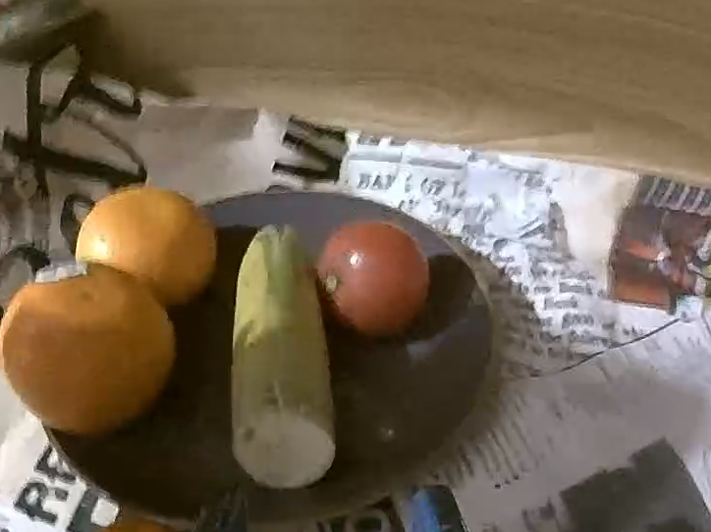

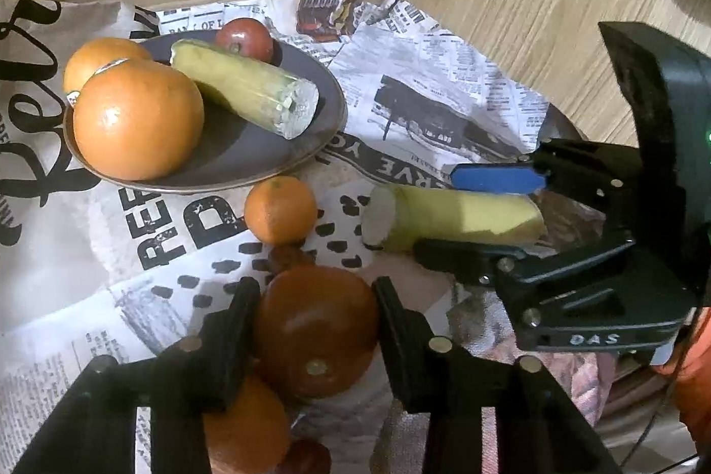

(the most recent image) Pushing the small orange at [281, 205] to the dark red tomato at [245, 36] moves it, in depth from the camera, farther
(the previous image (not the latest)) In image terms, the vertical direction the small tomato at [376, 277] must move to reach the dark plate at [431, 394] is down.
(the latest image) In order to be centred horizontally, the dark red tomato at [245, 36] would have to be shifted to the right.
